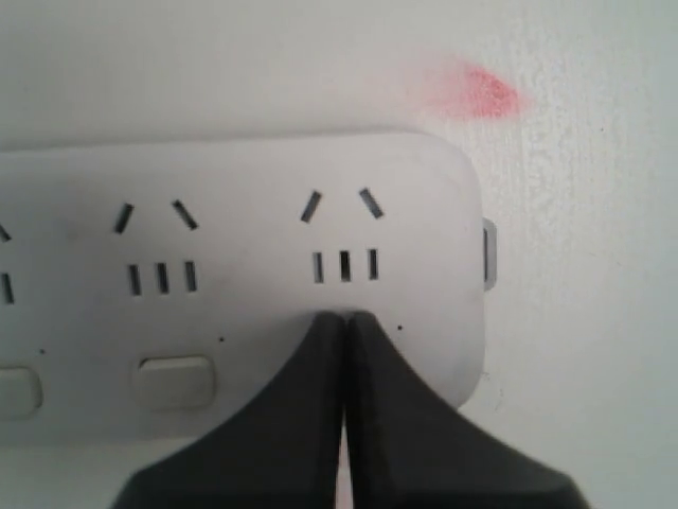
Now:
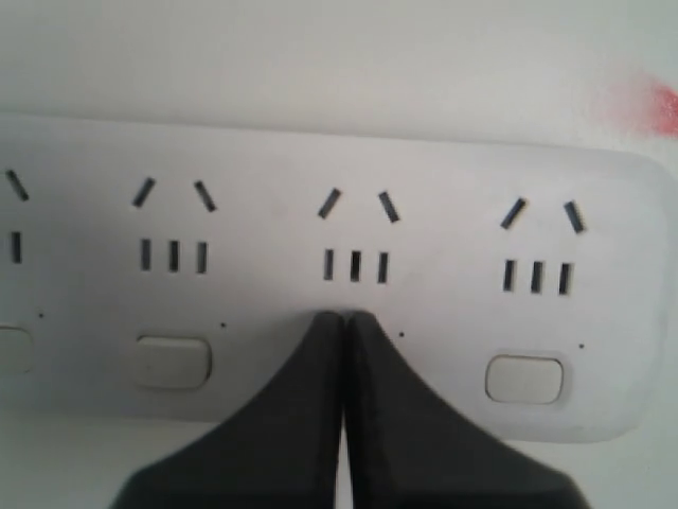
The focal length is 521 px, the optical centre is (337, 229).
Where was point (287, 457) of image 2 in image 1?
on the gripper
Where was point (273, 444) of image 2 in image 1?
on the gripper
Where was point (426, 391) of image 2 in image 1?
on the gripper
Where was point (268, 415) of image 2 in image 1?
on the gripper
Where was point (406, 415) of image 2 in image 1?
on the gripper
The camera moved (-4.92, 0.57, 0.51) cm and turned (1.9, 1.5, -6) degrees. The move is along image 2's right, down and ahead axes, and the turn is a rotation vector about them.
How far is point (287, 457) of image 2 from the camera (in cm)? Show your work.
In image 1: it moves with the camera, so can't triangulate
Depth ≈ 6.1 cm
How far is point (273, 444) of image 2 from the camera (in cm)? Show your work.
In image 1: it moves with the camera, so can't triangulate
Depth ≈ 6.5 cm
